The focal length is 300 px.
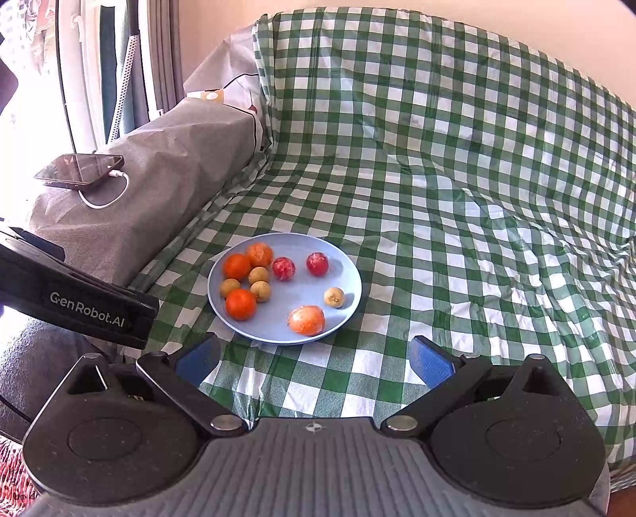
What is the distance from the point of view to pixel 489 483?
0.034 m

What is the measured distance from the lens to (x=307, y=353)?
32.8 centimetres

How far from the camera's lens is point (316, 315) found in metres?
0.329

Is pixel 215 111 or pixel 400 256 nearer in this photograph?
pixel 400 256

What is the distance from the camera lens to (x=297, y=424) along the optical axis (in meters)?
0.058

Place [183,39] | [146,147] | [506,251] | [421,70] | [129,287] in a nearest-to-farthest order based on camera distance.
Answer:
[129,287] < [146,147] < [506,251] < [421,70] < [183,39]

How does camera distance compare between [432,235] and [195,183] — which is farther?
[432,235]

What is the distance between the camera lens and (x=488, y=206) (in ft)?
1.802

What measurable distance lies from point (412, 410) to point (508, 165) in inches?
29.54

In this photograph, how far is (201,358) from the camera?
0.108 metres

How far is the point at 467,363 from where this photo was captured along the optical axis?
85mm

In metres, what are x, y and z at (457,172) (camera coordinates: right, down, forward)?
(0.335, -0.223, 0.622)

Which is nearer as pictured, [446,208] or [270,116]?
[446,208]

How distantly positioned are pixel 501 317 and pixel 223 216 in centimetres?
48.7

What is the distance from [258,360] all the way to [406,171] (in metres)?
0.516

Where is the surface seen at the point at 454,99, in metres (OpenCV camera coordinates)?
(0.326, -0.392, 0.562)

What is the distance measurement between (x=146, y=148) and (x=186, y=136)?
7.6cm

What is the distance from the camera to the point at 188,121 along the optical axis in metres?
0.463

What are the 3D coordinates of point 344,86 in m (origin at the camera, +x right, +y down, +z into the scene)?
(0.069, -0.425, 0.611)

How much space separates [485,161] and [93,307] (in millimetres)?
764

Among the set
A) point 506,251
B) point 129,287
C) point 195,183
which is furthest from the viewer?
point 506,251

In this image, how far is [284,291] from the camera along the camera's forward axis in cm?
38.9
